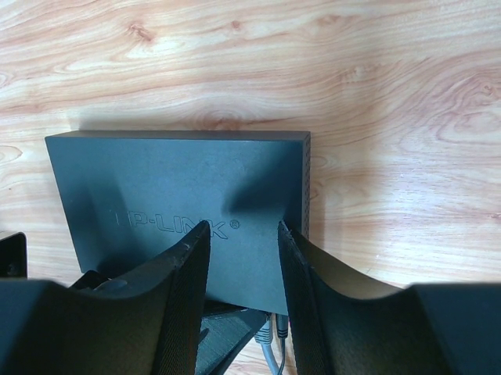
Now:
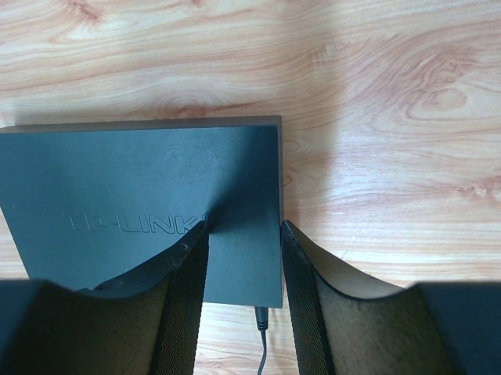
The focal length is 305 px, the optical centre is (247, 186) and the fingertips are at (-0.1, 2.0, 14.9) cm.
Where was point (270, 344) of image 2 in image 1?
[289, 354]
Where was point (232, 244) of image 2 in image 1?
[256, 251]
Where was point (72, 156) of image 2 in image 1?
[120, 160]
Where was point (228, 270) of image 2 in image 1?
[251, 276]
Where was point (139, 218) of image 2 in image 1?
[174, 219]
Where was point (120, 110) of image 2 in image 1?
[165, 120]
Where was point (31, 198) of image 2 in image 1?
[85, 194]
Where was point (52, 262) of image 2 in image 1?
[97, 252]
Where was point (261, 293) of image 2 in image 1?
[280, 301]
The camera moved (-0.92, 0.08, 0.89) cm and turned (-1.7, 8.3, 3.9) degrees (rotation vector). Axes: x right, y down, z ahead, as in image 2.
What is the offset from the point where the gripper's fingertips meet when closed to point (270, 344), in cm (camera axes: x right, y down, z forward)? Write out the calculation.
Match in image 1: (289, 354)
Lens distortion: small, but the parallax is too slight for a reliable depth
Depth by eye ≈ 20.9 cm
Right of the camera ≈ 1.6 cm
Down from the camera ≈ 11.0 cm
From the fingertips = (right, down, depth) − fingertips = (1.6, 11.0, 20.9) − (-0.1, 2.0, 14.9) = (1.7, 9.0, 6.0) cm
If I closed now, would that point be between the fingertips? no
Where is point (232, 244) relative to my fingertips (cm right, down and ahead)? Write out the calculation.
Match in image 1: (256, 251)
Lens distortion: small
Corrected for the turn = (256, 251) rotated by (1.7, -8.3, -3.9) degrees = (216, 243)
Shift in x = 216 − 232 = -16 px
Pixels from centre = 216 − 247 = -31 px
Depth = (focal length × move right − pixels from centre × move ahead) ÷ shift = (305 × (-0.92) − (-31) × 0.89) ÷ (-16) = (-280.6 − (-27.59)) ÷ (-16) = -253.01 ÷ (-16) = 15.8 cm
Right of the camera = (x − centre x) × depth ÷ focal length = (232 − 247) × 15.8 ÷ 305 = -0.8 cm
Down from the camera = (y − centre y) × depth ÷ focal length = (244 − 186) × 15.8 ÷ 305 = 3.0 cm
From the fingertips = (right, down, depth) − fingertips = (-0.8, 3.0, 15.8) − (-0.1, 2.0, 14.9) = (-0.7, 1.0, 0.9) cm
If I closed now, would that point be between the fingertips? maybe
